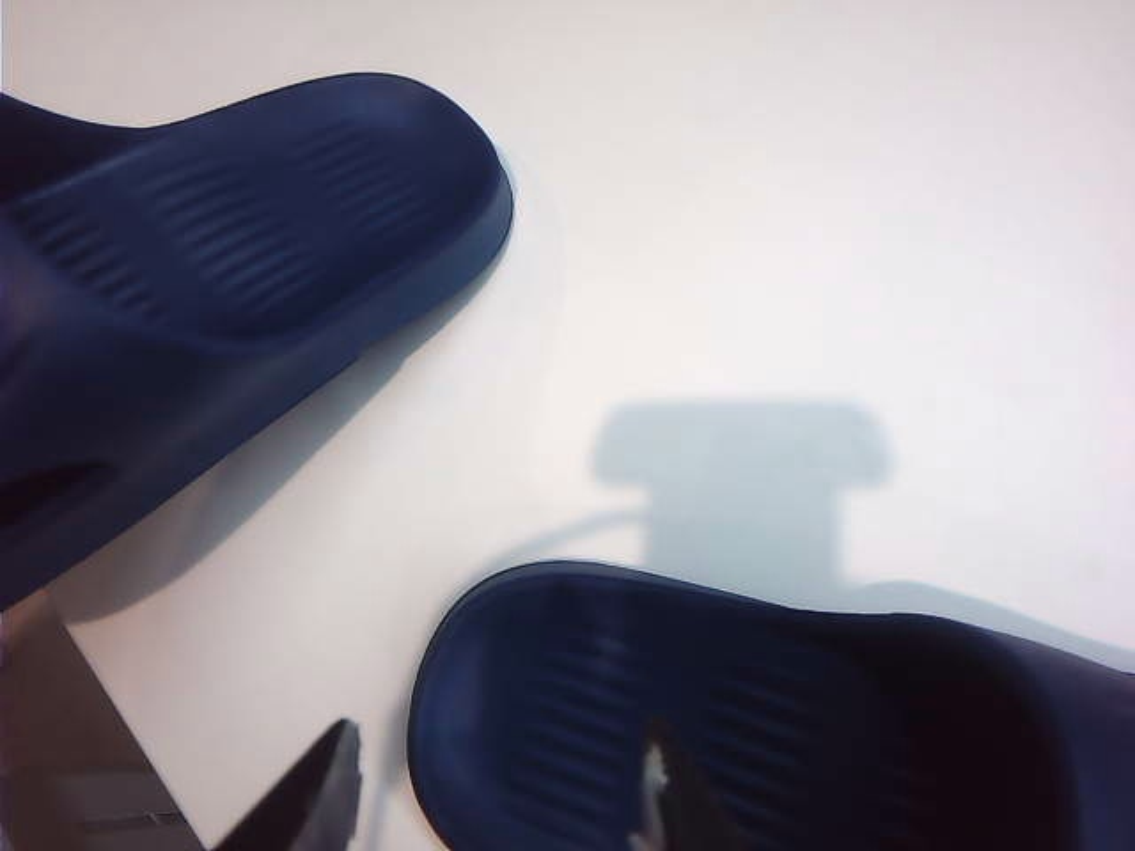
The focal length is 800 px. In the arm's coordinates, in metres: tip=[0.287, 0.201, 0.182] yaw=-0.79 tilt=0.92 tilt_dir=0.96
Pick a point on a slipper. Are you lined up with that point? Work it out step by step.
Slipper: at (281, 252)
Spot straight below the gripper: (653, 727)
Offset right in the image: about -0.102 m
Offset up in the image: about 0.128 m
Image right, in the arm's axes = (cos(yaw), sin(yaw)) = (cos(-0.79), sin(-0.79)) = (0.704, -0.710)
Image up, in the arm's axes = (-sin(yaw), cos(yaw)) = (0.710, 0.704)
Move = offset right * image right + offset up * image up = -0.102 * (0.704, -0.710) + 0.128 * (0.710, 0.704) = (0.019, 0.163) m
Target = tip + move = (0.287, 0.201) + (0.019, 0.163) = (0.306, 0.364) m
Distance to move = sqrt(0.019^2 + 0.163^2) = 0.164 m
Lined up (within 0.02 m)? 0.164 >= 0.02, so no
